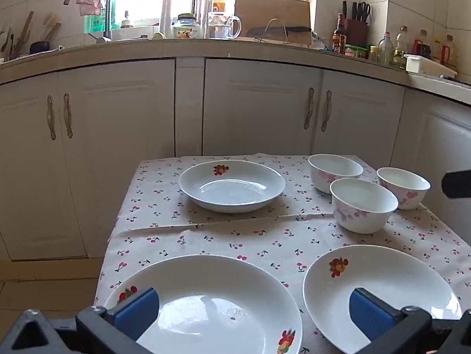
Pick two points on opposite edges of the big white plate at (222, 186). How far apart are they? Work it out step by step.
Real size ≈ 17.8 cm
Edges: (180, 186), (284, 186)
Size in the image = 284 − 180 = 104 px
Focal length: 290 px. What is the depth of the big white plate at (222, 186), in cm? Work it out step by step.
Distance = focal length × real size ÷ size in the image = 290 × 17.8 ÷ 104 = 49.6 cm
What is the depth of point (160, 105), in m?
0.801
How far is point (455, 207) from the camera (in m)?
0.817
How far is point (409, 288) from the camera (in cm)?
31.5
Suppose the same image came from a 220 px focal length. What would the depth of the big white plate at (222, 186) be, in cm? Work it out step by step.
Distance = focal length × real size ÷ size in the image = 220 × 17.8 ÷ 104 = 37.7 cm
